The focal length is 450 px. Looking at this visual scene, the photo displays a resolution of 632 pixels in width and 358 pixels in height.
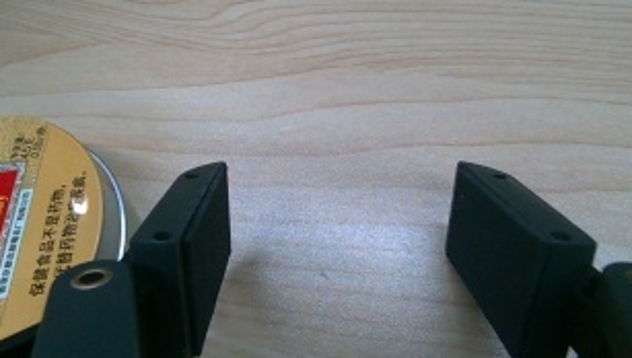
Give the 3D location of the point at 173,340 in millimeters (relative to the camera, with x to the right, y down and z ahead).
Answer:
(-22, 25, 69)

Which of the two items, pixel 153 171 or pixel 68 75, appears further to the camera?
pixel 68 75

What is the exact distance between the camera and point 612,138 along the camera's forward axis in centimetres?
12.4

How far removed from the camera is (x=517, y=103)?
132mm

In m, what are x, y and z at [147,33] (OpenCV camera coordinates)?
(-0.060, -0.052, 0.157)

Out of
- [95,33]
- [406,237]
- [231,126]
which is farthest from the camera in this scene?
[95,33]

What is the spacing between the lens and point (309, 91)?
139 mm

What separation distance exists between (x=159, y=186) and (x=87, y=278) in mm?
63

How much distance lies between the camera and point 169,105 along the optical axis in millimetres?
140

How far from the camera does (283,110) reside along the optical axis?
0.136 meters

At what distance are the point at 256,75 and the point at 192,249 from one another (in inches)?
3.45

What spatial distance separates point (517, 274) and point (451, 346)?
3.5cm

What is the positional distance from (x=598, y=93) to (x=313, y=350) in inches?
4.28

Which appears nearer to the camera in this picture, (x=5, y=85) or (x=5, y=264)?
(x=5, y=264)

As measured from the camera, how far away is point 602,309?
62 millimetres

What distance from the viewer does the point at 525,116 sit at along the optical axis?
12.9 cm

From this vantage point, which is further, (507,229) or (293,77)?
(293,77)

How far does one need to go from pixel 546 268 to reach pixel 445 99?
0.076 meters

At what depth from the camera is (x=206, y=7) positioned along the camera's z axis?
0.533 ft

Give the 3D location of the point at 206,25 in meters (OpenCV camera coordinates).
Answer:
(-0.039, -0.054, 0.157)

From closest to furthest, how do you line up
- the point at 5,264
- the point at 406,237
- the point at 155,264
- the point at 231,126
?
1. the point at 155,264
2. the point at 5,264
3. the point at 406,237
4. the point at 231,126

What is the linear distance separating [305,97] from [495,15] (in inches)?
2.78

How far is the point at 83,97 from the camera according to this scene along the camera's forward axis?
144 millimetres
